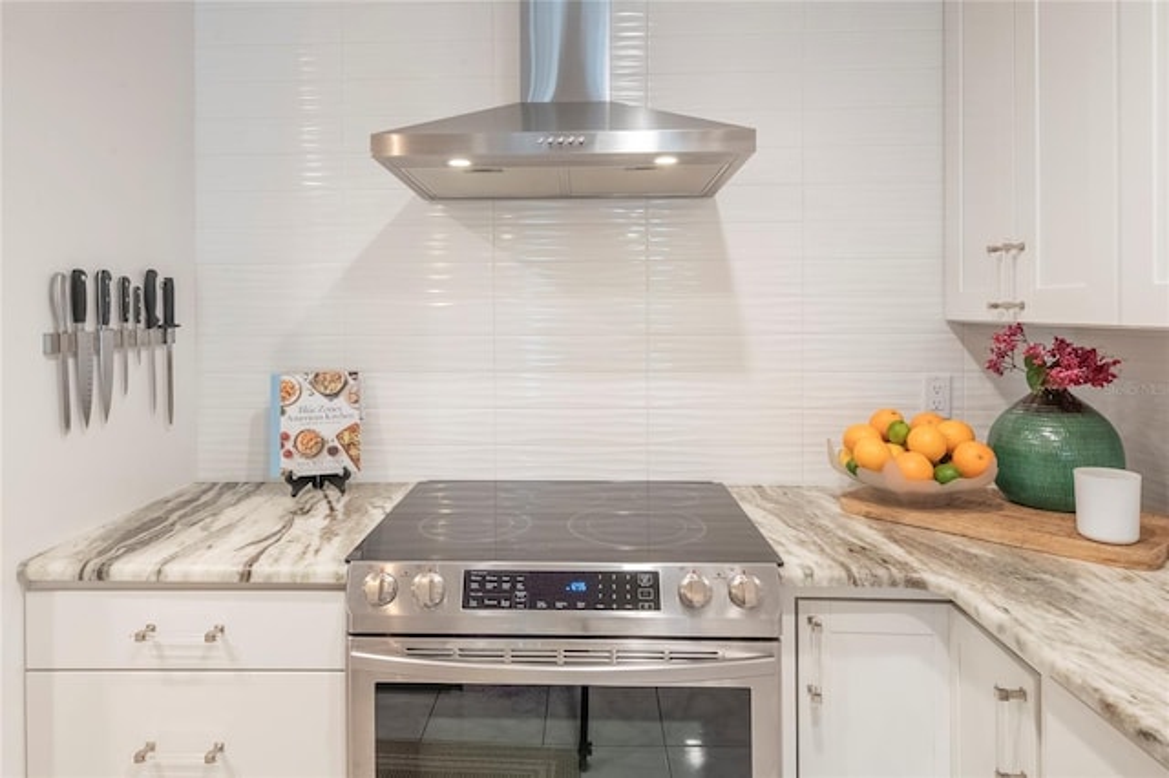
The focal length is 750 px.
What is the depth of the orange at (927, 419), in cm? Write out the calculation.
Edge pixels: (909, 422), (945, 417)
Physical size across the view: about 8.1 cm
Apparent size = sqrt((945 - 909)^2 + (422 - 417)^2) = 36 px
Depth = focal length * physical size / apparent size = 750 * 8.1 / 36 = 168.8 cm
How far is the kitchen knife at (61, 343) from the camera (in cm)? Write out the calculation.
Edge pixels: (57, 272), (63, 433)
Physical size across the view: about 30.8 cm
Apparent size = sqrt((63 - 57)^2 + (433 - 272)^2) = 161 px
Depth = focal length * physical size / apparent size = 750 * 30.8 / 161 = 143.5 cm
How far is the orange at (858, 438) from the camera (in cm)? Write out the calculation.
Edge pixels: (842, 447), (881, 434)
Physical size across the view: about 9.0 cm
Apparent size = sqrt((881 - 842)^2 + (447 - 434)^2) = 41 px
Depth = focal length * physical size / apparent size = 750 * 9.0 / 41 = 164.6 cm
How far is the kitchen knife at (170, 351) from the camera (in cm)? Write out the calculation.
Edge pixels: (170, 277), (170, 424)
Physical size across the view: about 35.7 cm
Apparent size = 424 - 277 = 147 px
Depth = focal length * physical size / apparent size = 750 * 35.7 / 147 = 182.1 cm
